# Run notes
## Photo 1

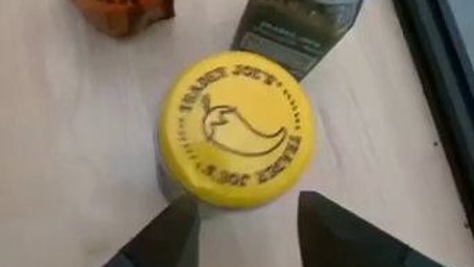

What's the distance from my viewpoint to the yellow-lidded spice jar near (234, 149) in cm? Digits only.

13.1

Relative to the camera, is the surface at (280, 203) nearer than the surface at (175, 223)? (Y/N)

N

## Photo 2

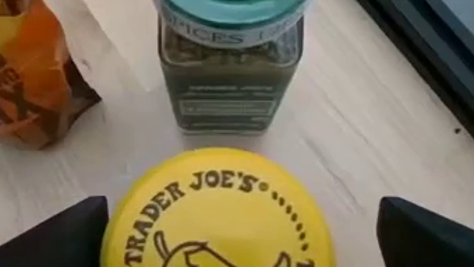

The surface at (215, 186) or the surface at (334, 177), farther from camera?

surface at (334, 177)

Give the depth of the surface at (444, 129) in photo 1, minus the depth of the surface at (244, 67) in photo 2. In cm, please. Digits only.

13.1

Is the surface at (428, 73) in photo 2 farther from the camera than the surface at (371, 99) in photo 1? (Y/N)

N

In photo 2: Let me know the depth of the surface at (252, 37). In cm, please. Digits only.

11.1

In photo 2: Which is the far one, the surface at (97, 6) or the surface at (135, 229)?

surface at (97, 6)

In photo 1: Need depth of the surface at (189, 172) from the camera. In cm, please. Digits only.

12.9

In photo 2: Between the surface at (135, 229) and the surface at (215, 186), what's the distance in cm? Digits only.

1.7

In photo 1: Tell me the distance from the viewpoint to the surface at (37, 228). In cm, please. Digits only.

21.9

